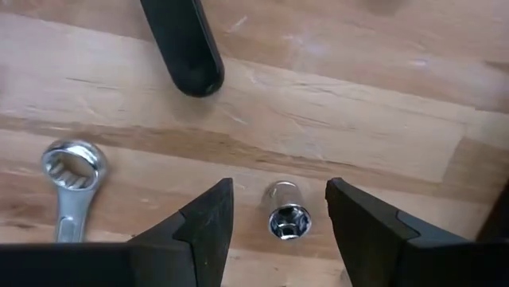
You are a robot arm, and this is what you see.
If this photo were printed on clear film and viewed from the back, would the small socket at (286, 217) be on the left or right of the silver wrench at (72, 179)?
Options: right | left
Answer:
left
When laying out callouts, which side of the silver wrench at (72, 179), left or right, is nearer the gripper?
Options: left | right
Answer:
right
